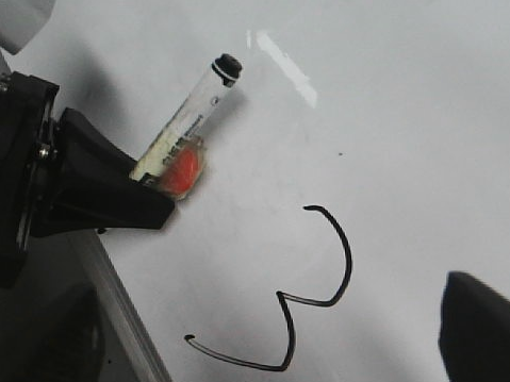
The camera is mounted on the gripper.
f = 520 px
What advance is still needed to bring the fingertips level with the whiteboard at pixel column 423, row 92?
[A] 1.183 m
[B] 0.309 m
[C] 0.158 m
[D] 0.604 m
C

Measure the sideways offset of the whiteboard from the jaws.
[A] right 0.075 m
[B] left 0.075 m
A

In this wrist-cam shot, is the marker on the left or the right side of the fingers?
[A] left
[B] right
A

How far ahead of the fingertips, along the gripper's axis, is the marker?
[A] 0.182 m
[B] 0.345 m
A

